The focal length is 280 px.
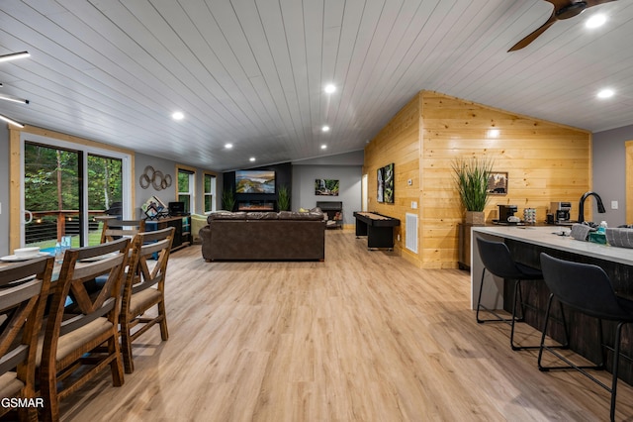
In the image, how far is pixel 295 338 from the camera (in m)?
2.39

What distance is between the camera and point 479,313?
2.91 meters

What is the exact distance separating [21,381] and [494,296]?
3.62 metres

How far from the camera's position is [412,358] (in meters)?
2.09

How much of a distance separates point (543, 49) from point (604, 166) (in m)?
2.96

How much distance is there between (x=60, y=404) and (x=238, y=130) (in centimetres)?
437

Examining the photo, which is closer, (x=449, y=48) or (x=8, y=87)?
(x=8, y=87)

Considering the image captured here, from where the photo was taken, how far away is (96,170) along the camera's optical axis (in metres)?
4.85

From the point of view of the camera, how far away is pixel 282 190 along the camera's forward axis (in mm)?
10570

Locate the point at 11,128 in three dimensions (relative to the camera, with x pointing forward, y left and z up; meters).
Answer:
(3.20, 3.47, 0.94)

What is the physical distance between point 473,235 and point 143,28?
3.44 m

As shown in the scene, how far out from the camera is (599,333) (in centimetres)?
195

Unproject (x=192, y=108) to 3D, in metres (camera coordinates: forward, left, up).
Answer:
(3.67, 1.62, 1.34)

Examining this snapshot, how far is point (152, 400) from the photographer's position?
5.41 ft

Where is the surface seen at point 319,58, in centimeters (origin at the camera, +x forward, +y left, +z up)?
(296, -4, 160)

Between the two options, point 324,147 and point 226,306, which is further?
point 324,147

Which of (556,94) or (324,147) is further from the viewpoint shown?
(324,147)

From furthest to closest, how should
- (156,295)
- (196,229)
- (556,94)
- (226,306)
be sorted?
(196,229), (556,94), (226,306), (156,295)

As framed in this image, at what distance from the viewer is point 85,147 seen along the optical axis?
4.45 meters

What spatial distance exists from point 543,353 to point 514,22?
297cm

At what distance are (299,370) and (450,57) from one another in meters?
3.73

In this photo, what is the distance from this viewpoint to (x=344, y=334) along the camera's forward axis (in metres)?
2.46

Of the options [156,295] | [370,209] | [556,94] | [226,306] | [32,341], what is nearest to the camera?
[32,341]
